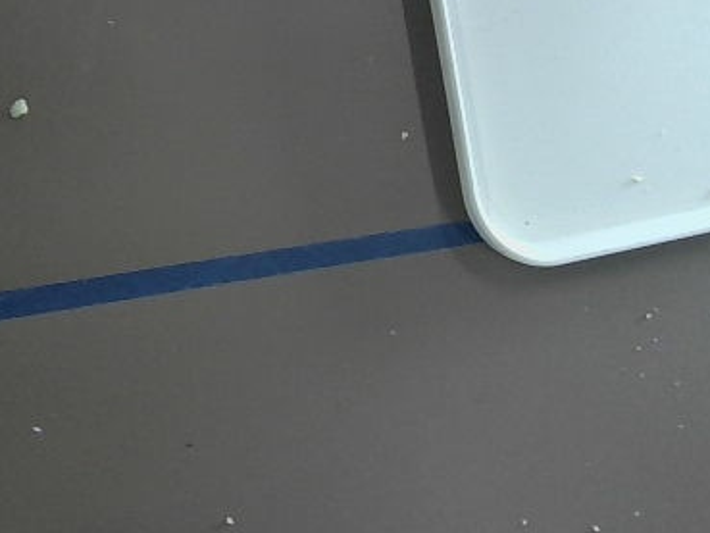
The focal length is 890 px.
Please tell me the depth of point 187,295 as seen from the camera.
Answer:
32.0 cm
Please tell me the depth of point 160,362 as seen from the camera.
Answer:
31.5 cm
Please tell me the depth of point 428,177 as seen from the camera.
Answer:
35.6 cm
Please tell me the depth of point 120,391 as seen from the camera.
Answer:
31.0 cm
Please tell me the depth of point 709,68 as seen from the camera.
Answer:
40.9 cm
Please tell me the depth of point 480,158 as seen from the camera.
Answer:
36.3 cm
